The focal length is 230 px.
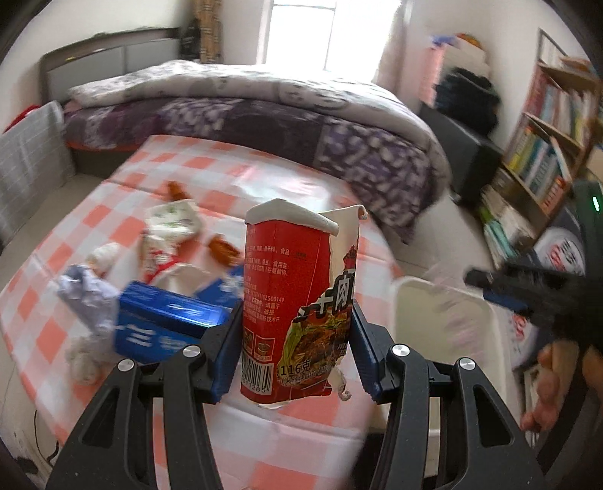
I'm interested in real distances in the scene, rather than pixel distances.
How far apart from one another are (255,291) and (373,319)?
221 mm

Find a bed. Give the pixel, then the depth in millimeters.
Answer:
(263, 111), 522 millimeters

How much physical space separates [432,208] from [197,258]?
42.44 inches

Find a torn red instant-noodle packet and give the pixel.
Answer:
(286, 286)

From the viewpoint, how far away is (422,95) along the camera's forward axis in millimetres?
1703

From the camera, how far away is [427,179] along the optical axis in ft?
1.75

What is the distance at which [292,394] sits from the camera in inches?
3.56

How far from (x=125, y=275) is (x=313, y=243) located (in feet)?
0.98

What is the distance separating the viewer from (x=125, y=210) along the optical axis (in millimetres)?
335

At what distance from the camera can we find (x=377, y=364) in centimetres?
7.1

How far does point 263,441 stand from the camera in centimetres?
15.8

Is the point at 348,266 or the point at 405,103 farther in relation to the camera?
the point at 405,103

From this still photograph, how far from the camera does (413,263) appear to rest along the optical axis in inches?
28.31

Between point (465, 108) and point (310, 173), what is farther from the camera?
point (465, 108)

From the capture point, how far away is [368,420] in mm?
186

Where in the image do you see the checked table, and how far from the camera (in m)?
[210,176], 0.420 m

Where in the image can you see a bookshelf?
(547, 149)

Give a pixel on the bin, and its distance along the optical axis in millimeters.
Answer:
[445,301], 322 millimeters

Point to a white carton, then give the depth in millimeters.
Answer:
(172, 221), 300 millimeters

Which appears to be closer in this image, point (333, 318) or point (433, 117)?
point (333, 318)

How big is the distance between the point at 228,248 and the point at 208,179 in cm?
19.3

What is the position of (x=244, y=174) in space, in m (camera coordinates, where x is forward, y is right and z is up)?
(0.439, -0.112, 0.139)

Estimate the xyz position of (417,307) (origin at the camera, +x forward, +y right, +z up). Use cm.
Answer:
(33.8, 19.0, -10.0)
